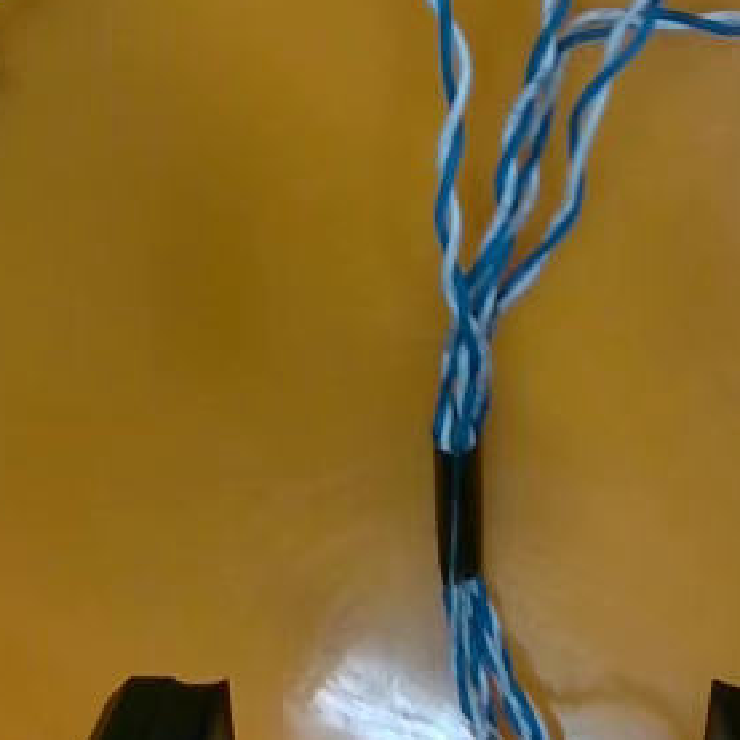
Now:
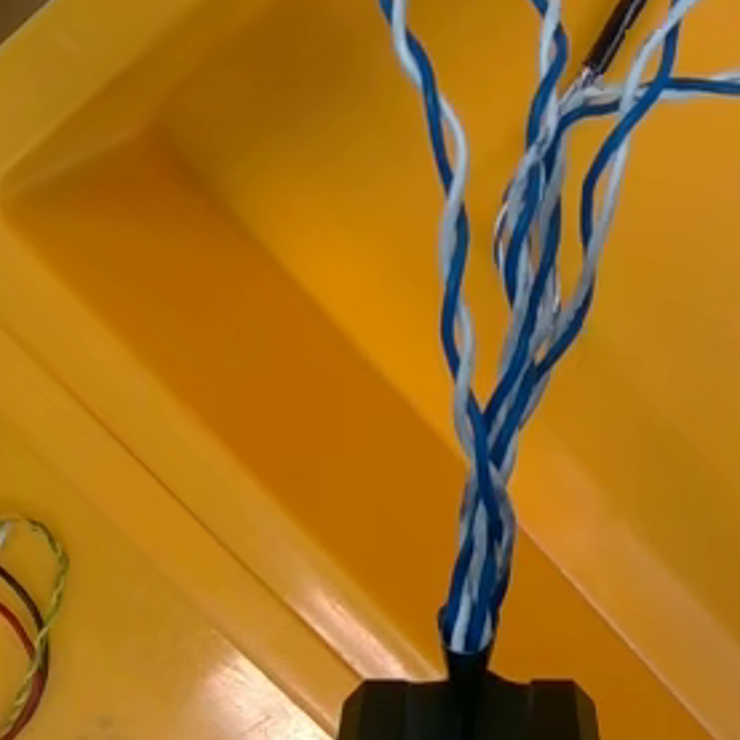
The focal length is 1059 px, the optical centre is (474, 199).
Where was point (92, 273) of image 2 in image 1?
out of view
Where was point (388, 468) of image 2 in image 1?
out of view
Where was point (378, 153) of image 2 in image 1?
out of view
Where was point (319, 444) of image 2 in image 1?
out of view
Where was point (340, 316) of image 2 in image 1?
out of view
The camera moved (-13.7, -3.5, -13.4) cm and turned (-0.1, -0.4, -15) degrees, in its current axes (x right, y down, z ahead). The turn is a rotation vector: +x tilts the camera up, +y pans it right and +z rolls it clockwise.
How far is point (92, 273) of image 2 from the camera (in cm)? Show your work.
Same point in image 1: out of view, so can't triangulate
Depth by eye ≈ 20.0 cm
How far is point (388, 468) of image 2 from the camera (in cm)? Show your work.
Same point in image 1: out of view, so can't triangulate
Depth by eye ≈ 24.4 cm
